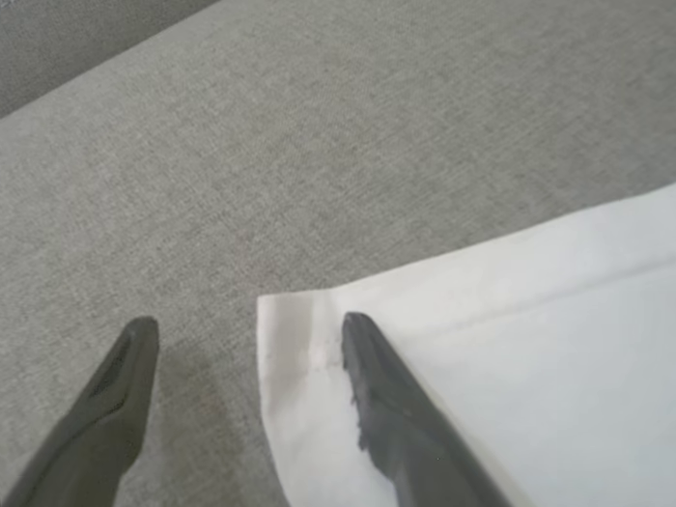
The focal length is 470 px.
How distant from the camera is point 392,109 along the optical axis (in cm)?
13.7

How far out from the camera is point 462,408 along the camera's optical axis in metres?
0.096

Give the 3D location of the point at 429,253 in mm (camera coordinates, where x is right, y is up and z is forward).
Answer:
(20, 0, 114)

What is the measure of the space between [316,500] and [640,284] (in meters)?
0.080

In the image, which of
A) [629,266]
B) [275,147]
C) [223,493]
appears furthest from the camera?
[275,147]

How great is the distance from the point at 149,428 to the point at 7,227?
0.250ft

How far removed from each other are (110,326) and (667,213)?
12.8 cm

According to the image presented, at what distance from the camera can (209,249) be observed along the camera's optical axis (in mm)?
115

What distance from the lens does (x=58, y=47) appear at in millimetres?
254

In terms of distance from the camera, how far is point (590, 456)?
0.091 meters

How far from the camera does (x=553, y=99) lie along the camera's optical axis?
0.451 feet

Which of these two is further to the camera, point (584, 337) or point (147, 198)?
point (147, 198)

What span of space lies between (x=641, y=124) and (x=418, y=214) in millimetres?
61

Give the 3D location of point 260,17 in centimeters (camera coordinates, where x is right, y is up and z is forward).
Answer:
(-2.7, 8.2, 16.8)

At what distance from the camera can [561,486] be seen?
88 mm

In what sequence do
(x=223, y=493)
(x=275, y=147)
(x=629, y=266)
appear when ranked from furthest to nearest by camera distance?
(x=275, y=147) → (x=629, y=266) → (x=223, y=493)

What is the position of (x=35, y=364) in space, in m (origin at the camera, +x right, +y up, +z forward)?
(-0.071, -0.026, 0.099)

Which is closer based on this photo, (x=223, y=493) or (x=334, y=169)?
(x=223, y=493)

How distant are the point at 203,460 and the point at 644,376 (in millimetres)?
87

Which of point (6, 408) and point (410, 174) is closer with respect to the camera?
point (6, 408)

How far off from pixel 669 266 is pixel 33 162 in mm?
169

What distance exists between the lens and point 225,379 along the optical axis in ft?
0.323

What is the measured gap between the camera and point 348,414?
95 millimetres
